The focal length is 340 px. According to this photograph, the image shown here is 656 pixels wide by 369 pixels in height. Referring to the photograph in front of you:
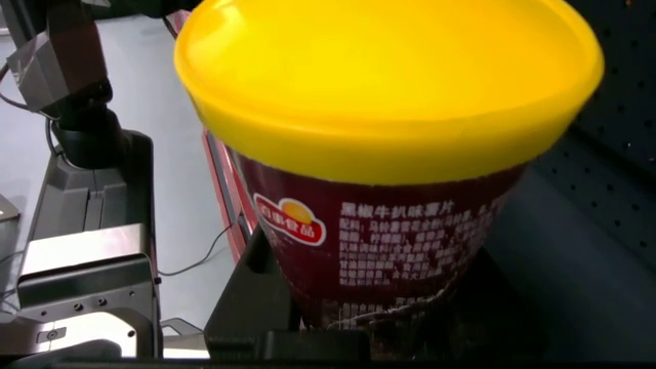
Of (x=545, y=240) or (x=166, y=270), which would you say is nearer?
(x=545, y=240)

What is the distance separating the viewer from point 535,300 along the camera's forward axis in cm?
28.5

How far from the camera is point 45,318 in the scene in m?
0.39

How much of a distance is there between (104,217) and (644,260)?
626 mm

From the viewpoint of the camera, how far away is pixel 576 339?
0.26 m

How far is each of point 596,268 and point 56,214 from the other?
25.32 inches

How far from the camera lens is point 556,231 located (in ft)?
1.07

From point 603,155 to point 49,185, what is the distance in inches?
27.54

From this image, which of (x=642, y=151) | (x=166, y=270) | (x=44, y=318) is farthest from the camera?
(x=166, y=270)

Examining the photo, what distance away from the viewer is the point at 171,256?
1366mm

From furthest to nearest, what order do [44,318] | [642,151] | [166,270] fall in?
[166,270] → [44,318] → [642,151]

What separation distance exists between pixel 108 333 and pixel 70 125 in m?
0.28

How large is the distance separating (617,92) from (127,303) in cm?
58.3

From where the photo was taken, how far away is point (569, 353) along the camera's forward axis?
258 mm

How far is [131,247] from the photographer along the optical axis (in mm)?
444

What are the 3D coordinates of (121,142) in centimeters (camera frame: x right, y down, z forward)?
(-31.9, -6.6, 51.9)

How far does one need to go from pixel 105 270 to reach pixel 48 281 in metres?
0.06

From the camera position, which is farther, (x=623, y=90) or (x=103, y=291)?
(x=103, y=291)

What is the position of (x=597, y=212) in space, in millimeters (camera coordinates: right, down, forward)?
(269, 27, 329)

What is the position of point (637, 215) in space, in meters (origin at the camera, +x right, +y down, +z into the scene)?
(0.285, 0.028, 0.304)

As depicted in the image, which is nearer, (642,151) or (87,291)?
(642,151)

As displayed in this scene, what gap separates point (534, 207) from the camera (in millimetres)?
345

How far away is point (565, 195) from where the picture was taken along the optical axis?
0.35m
